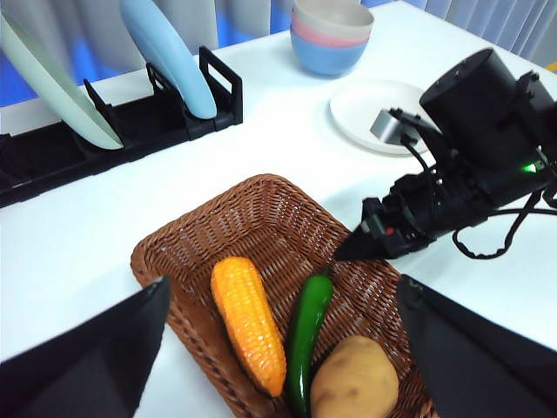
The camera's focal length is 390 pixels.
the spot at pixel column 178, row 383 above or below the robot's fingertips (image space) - below
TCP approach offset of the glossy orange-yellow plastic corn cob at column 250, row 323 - 17.6 cm
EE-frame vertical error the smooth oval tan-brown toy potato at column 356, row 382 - 15.9 cm down
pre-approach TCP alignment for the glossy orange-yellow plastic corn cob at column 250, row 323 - 3.1 cm left; 14.4 cm down
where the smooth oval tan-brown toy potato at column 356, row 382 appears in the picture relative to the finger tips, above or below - below
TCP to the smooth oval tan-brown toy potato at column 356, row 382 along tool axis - 12.3 cm
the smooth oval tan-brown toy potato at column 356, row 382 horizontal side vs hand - right
